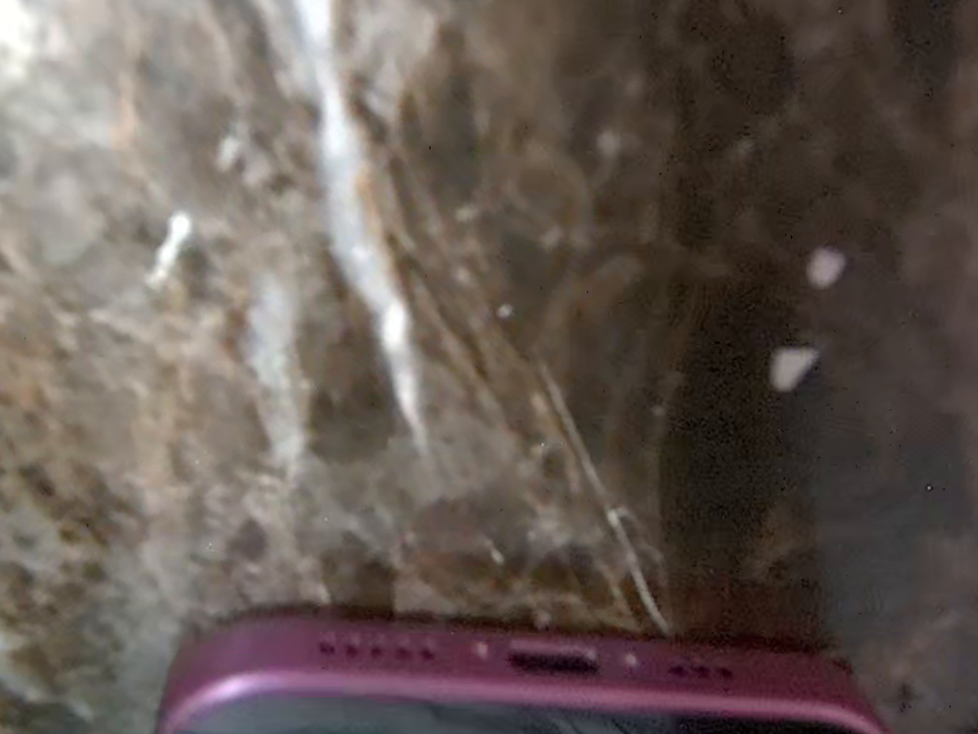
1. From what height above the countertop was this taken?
approximately 0.063m
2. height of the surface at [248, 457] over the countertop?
approximately 0.000m
